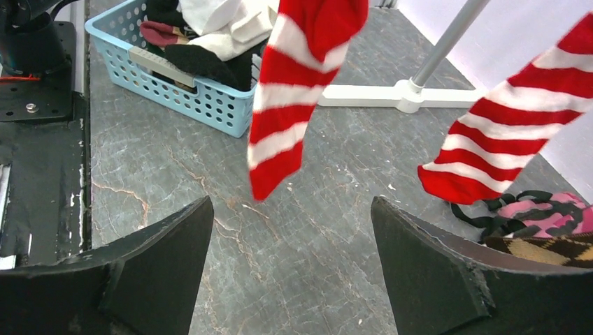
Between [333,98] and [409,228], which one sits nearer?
[409,228]

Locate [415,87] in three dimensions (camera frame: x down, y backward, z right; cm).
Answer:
(-13.5, -50.2, 20.0)

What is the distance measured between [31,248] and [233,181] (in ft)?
0.635

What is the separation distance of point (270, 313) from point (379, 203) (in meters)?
0.195

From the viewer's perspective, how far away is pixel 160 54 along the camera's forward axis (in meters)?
0.401

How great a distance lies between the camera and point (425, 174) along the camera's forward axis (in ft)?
0.911

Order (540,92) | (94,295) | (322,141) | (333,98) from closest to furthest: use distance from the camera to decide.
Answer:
(94,295), (540,92), (322,141), (333,98)

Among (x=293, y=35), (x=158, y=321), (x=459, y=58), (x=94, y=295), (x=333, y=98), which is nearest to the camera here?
(x=94, y=295)

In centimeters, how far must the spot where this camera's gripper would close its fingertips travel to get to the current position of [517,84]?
16.5

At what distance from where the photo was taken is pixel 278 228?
1.099 feet

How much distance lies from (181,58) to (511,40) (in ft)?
2.062

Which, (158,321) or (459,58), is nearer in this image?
(158,321)

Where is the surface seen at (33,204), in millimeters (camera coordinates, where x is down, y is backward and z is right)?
(34, -286, -250)

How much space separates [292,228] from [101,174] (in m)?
0.215

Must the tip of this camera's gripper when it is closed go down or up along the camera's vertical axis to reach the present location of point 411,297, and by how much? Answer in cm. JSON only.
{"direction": "down", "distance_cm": 2.6}

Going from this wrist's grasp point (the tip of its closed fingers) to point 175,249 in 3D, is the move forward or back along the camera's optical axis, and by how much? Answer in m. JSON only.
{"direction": "back", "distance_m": 0.048}

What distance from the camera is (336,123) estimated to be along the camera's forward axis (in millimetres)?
464

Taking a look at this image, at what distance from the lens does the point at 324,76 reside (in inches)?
7.25

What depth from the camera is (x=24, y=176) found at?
0.982 ft

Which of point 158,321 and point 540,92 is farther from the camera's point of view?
point 540,92

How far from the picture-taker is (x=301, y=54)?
0.161m

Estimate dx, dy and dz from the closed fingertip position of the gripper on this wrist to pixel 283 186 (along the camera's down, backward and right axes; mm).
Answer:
(6, -222, -12)

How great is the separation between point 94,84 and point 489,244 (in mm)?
498

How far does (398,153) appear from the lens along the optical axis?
0.458 m

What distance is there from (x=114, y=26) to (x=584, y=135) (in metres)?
0.741

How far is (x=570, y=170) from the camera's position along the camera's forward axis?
528 mm

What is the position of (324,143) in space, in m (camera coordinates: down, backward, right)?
(-0.036, -0.432, 0.041)
